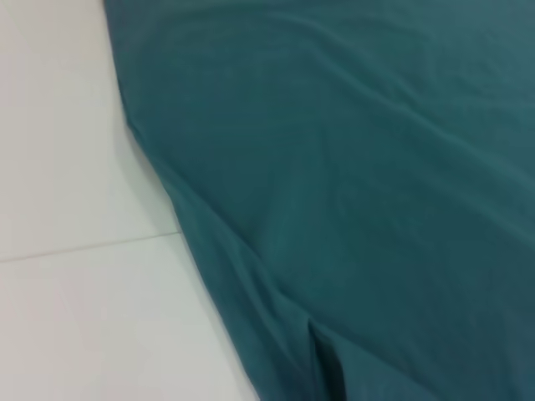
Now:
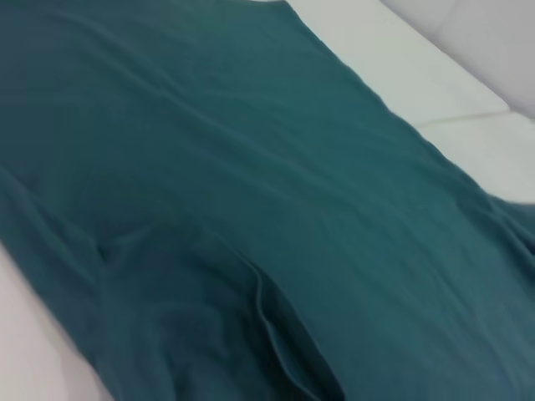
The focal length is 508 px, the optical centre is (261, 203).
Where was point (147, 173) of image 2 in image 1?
[374, 215]
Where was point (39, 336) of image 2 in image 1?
out of view
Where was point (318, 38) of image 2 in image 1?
out of view
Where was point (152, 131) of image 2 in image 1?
[382, 159]
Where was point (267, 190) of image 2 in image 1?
[533, 243]
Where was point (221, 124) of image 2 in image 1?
[470, 146]
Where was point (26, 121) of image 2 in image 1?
[247, 151]
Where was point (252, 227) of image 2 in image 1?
[512, 300]
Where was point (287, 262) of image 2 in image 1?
out of view
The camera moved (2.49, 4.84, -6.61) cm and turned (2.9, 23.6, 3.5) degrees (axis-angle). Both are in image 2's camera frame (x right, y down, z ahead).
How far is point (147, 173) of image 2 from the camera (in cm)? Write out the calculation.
Match in image 1: (374, 215)
Lens distortion: small
Corrected for the turn = (374, 215) rotated by (-2.9, -23.6, -3.5) degrees = (163, 241)
Parallax in y = 241 - 173 = 68 px
Pixels from centre = 241 - 203 = 38 px
Depth = (focal length * move down - pixels from centre * move ahead) / parallax = (508 * 4.84 - 38 * (-6.61)) / 68 = (2458.72 - (-251.18)) / 68 = 2709.9 / 68 = 39.9 cm
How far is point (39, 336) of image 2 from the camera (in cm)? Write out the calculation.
Match in image 1: out of view, so can't triangulate
Depth ~ 27.6 cm
